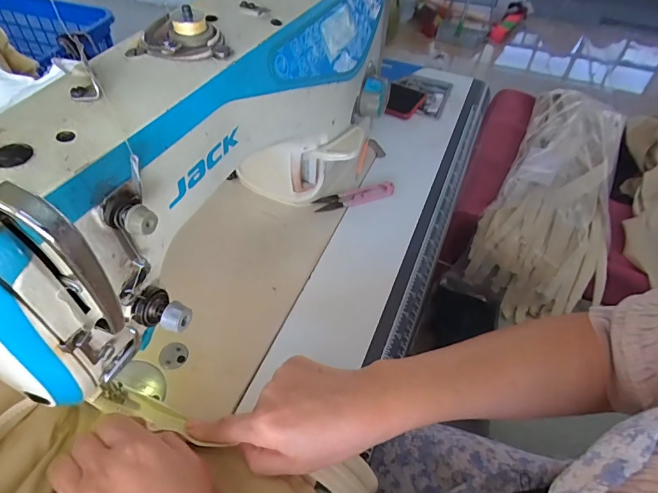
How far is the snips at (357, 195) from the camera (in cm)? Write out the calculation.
Opposite edges: (315, 210), (394, 190)
Real span ≈ 9.8 cm
Span in pixels = √((394 - 315)² + (210 - 190)²) = 81 px
Focal length ≈ 420 px
Depth = focal length · real span / span in pixels = 420 · 9.8 / 81 = 50.8 cm
